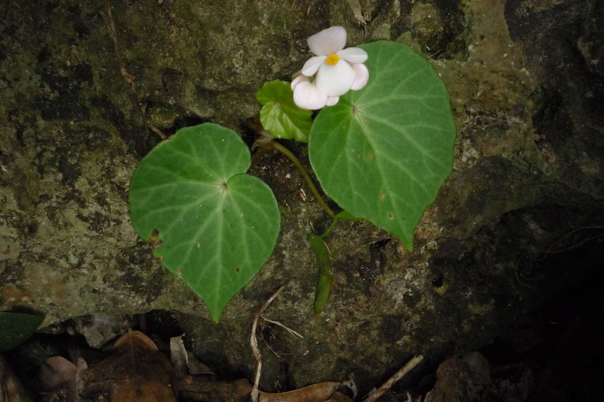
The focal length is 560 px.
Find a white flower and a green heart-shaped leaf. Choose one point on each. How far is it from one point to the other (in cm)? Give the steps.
White flower: at (329, 70), depth ≈ 18.5 cm
Green heart-shaped leaf: at (386, 142), depth ≈ 20.2 cm
Offset in the image plane ≈ 3.1 cm
Depth offset = 20.2 - 18.5 = 1.7 cm
Distance = sqrt(offset in the image plane^2 + depth offset^2) = sqrt(3.1^2 + 1.7^2) = 3.5 cm
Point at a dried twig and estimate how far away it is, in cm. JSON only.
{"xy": [282, 326], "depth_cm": 26.0}
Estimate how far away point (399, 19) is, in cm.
21.6
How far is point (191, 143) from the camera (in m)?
0.200
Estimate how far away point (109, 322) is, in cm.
27.5
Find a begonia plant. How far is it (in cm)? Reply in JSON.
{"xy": [346, 159], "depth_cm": 19.8}
